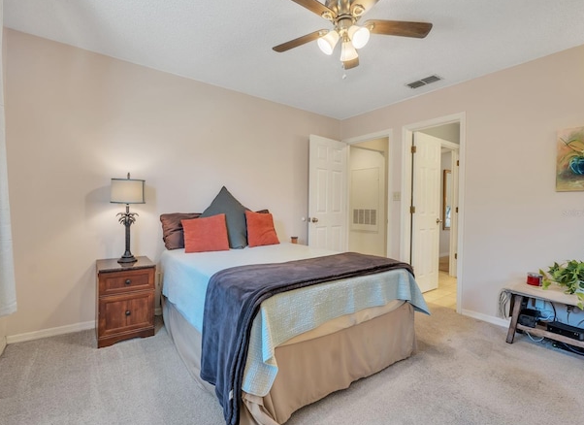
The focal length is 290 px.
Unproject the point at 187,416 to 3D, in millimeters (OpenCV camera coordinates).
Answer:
(-571, 1118, 1557)

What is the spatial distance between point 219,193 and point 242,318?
215 centimetres

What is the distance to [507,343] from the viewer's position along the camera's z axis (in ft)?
8.26

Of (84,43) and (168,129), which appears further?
(168,129)

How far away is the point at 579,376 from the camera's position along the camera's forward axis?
6.61ft

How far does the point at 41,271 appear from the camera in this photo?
246cm

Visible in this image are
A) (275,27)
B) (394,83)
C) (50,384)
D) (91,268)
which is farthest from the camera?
(394,83)

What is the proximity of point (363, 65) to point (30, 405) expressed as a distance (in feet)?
11.9

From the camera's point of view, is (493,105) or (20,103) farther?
(493,105)

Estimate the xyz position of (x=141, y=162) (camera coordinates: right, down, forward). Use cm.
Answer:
(-156, -51, 292)

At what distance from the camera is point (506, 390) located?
72.6 inches

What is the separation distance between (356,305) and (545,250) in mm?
2120

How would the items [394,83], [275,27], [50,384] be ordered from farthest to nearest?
[394,83], [275,27], [50,384]

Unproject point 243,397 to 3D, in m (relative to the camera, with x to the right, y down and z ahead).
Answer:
(-0.23, 0.90, 1.39)

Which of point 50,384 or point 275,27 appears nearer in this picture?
point 50,384

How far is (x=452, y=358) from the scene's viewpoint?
2.23 m

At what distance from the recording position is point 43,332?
8.07 feet

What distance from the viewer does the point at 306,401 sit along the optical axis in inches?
63.8

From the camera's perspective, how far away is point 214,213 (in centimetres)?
318

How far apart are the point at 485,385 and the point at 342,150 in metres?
3.43

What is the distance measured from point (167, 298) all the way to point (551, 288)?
11.0 feet

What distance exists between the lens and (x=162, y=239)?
3042 mm

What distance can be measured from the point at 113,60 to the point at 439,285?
5032mm
